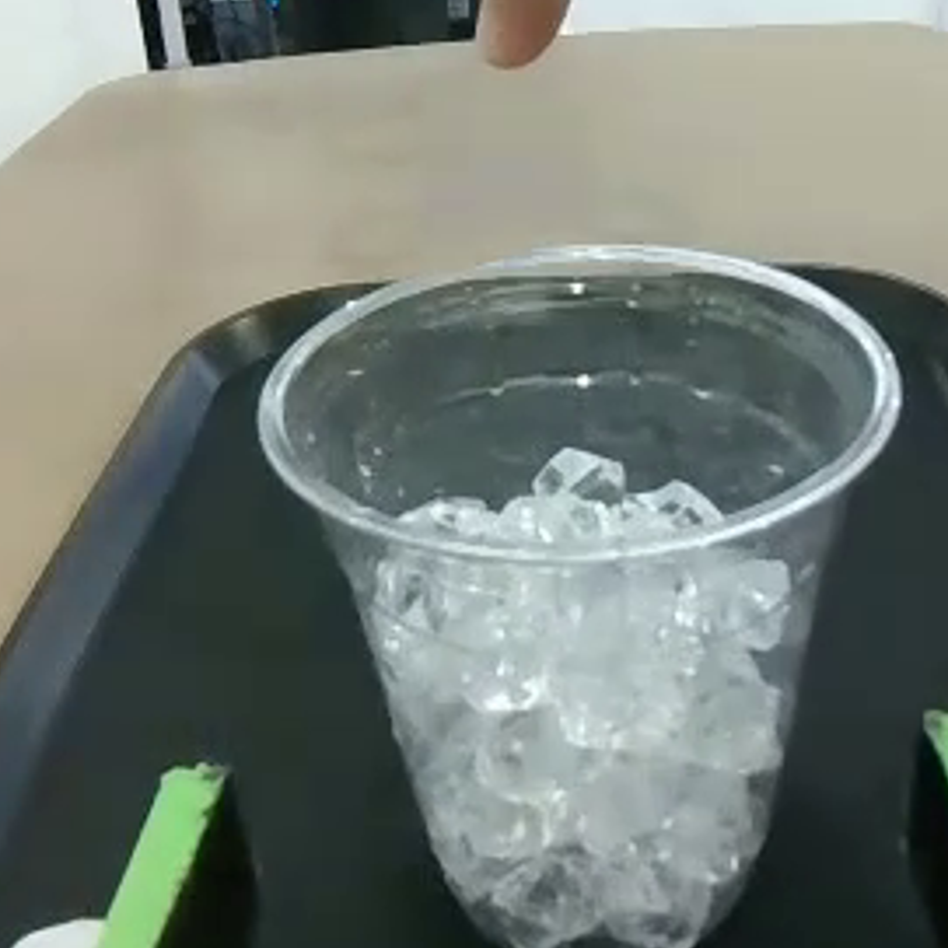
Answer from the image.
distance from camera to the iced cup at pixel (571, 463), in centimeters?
22.3 cm.
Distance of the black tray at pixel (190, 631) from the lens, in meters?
Depth: 0.305 m.
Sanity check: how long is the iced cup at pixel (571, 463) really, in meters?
About 0.110 m.
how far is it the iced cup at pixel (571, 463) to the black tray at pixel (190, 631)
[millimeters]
Roughly 131 mm in a straight line.
